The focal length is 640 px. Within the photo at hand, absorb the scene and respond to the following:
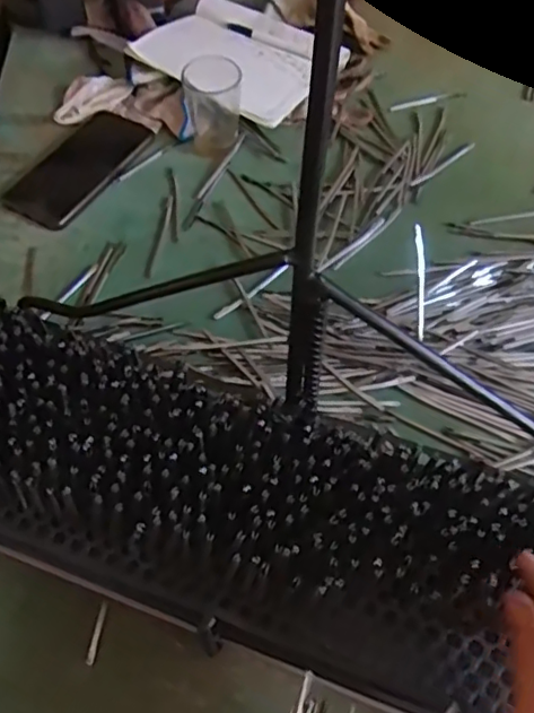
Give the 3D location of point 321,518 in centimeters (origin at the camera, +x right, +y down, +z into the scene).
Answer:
(2.9, 8.6, 33.6)

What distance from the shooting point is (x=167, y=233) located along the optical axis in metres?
0.619

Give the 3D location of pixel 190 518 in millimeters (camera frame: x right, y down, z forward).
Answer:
(-41, 86, 339)

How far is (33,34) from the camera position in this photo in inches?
31.43

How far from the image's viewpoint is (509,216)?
633 millimetres

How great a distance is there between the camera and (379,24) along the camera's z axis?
2.634ft

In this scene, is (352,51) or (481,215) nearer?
(481,215)

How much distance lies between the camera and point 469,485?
350 mm

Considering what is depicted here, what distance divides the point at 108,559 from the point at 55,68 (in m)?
0.625

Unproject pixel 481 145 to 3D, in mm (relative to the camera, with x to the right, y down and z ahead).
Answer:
(233, -229, 690)

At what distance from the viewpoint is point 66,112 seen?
706mm

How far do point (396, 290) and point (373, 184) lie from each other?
14.0 centimetres

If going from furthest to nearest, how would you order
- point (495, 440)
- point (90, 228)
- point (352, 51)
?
point (352, 51) → point (90, 228) → point (495, 440)

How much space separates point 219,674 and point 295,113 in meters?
0.561

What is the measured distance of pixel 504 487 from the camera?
0.351 meters

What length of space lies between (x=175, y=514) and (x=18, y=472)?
0.094 metres

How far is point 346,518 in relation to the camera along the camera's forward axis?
0.336 meters

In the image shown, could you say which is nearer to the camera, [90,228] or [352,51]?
[90,228]

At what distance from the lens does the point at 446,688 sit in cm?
33.0

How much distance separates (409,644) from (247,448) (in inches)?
5.39

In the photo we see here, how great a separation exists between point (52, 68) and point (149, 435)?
583 mm

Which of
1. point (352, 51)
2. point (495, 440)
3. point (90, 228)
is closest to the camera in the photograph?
point (495, 440)
